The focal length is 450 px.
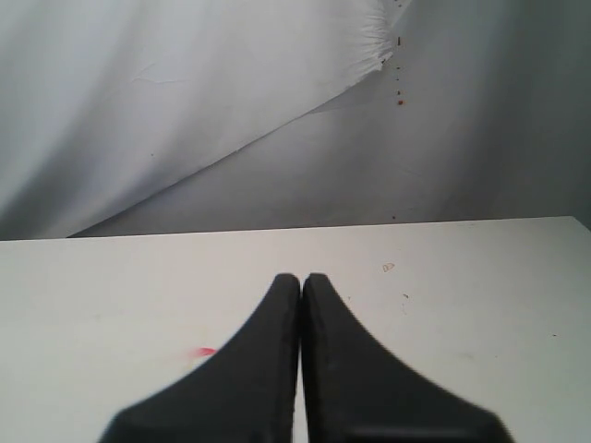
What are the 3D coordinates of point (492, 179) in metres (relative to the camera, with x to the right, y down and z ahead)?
(0.409, -0.049, 0.946)

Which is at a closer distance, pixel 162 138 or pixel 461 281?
pixel 461 281

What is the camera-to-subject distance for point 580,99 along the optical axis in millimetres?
860

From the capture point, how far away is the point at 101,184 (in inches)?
38.21

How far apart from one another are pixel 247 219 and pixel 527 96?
0.611m

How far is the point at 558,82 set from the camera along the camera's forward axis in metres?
0.851

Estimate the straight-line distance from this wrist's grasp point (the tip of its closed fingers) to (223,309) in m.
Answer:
0.435

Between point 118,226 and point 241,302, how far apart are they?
583 mm

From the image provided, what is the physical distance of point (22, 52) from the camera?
84.6 centimetres

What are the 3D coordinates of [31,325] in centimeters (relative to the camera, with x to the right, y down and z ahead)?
(-30.8, 14.3, 53.9)

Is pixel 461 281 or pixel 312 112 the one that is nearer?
pixel 461 281

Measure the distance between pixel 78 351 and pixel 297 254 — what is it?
0.297m

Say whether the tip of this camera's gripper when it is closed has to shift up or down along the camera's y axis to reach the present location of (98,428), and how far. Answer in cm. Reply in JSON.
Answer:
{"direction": "down", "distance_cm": 15.6}

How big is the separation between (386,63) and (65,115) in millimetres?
629

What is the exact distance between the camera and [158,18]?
0.832 m

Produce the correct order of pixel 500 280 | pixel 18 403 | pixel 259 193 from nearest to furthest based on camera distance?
pixel 18 403
pixel 500 280
pixel 259 193

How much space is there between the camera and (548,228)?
2.179 ft

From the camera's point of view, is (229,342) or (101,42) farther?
(101,42)

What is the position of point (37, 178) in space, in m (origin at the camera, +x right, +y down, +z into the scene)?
(-0.528, -0.051, 0.945)

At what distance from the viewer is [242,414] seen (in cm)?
5.5

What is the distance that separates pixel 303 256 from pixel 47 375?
0.333m

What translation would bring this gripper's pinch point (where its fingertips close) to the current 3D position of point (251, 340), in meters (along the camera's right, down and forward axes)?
(-0.009, -0.009, -0.038)

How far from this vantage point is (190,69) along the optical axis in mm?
871

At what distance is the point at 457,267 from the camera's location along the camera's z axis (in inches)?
22.98

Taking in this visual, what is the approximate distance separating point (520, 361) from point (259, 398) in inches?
17.26

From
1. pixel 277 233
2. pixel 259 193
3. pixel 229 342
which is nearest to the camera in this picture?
pixel 229 342

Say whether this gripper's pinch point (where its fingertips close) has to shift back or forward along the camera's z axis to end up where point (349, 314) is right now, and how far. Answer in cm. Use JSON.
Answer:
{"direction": "back", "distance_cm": 2.5}
